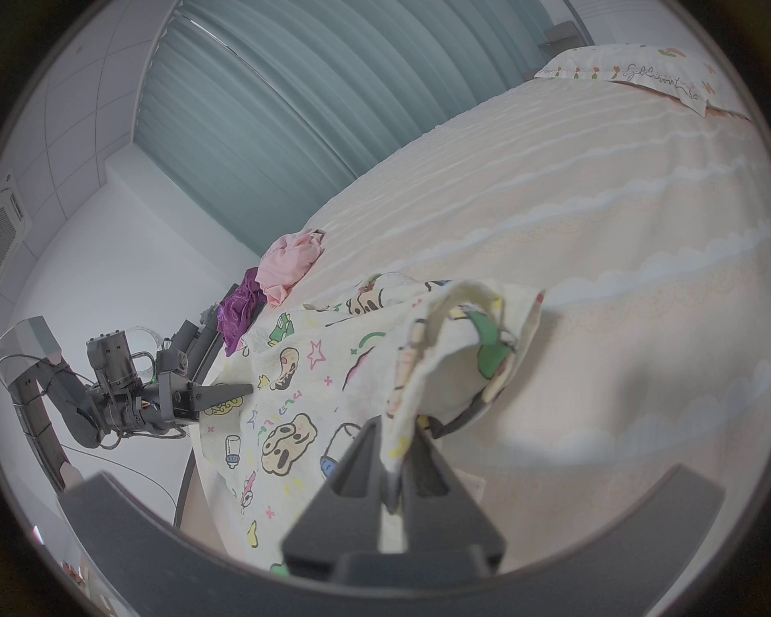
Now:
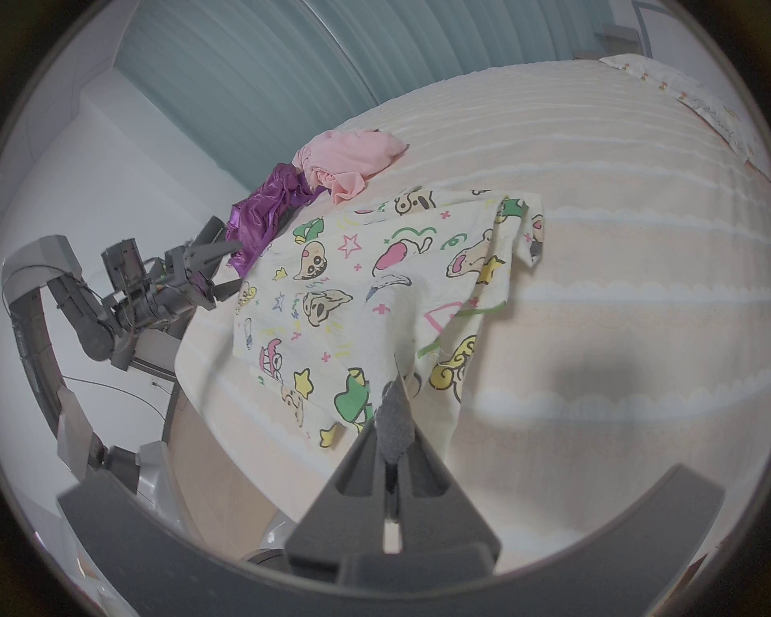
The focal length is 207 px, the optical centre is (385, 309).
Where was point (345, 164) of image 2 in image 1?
[275, 278]
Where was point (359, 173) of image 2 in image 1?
[282, 285]
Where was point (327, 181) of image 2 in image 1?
[265, 293]
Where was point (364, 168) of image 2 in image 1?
[286, 280]
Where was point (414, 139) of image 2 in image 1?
[328, 243]
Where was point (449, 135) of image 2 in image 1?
[340, 242]
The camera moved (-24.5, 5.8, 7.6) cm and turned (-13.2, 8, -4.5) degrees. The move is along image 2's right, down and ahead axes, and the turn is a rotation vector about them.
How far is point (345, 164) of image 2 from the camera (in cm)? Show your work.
Match in image 1: (275, 278)
Lens distortion: too large to triangulate
Depth by eye ≈ 31.3 cm
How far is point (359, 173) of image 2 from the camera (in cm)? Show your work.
Match in image 1: (282, 285)
Lens distortion: too large to triangulate
Depth by eye ≈ 31.9 cm
